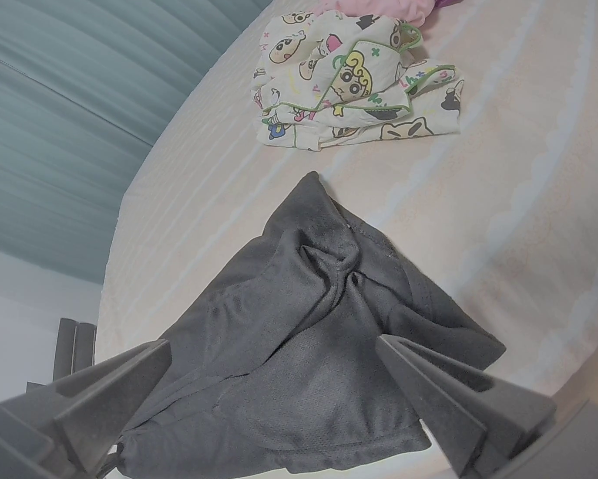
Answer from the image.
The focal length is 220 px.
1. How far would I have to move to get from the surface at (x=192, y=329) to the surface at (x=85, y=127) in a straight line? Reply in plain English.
Roughly 1719 mm.
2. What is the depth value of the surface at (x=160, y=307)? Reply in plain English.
Looks like 346 mm.
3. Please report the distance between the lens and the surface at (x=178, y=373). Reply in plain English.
Roughly 237 mm.
